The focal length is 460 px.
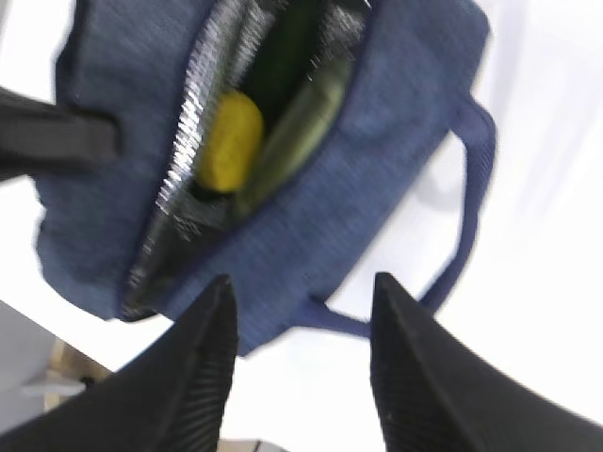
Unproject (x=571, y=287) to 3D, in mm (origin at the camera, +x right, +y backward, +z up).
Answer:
(175, -305, -51)

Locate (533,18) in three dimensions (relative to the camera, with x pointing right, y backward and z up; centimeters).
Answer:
(15.5, -31.5, 12.9)

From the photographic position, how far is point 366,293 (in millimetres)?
351

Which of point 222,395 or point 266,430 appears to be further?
point 266,430

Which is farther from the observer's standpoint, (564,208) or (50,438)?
(564,208)

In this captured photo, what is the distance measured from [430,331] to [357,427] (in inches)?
12.30

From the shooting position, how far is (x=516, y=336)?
0.318m

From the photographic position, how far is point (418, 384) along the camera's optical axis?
77mm

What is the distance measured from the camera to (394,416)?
94 millimetres

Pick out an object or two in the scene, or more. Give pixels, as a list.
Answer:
- cucumber (289, 47)
- lemon (229, 141)
- lunch box (297, 127)

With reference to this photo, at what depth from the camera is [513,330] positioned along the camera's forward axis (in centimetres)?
31.9

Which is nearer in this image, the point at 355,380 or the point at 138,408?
the point at 138,408

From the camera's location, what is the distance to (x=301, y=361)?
0.386m

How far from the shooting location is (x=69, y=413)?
0.065 metres

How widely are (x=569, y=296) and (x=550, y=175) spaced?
0.080m

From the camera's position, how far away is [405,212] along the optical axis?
13.48 inches

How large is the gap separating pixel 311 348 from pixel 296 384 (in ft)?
0.113
